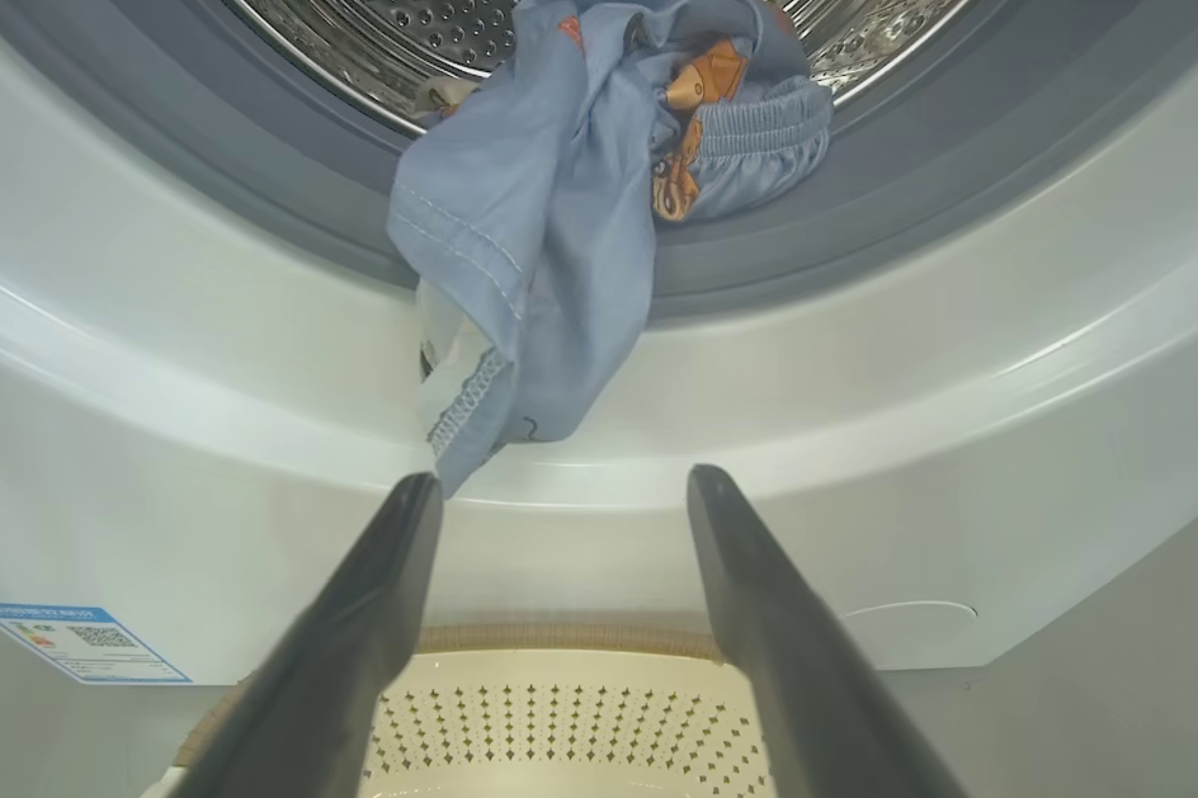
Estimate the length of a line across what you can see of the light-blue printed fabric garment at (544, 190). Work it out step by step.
Real span ≈ 7.2 cm
Opposite edges: (456, 109), (651, 287)
Span in pixels = √((651 − 456)² + (287 − 109)²) = 264 px
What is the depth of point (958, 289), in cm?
19.6
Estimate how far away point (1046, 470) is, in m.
0.24
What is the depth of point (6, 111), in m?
0.15
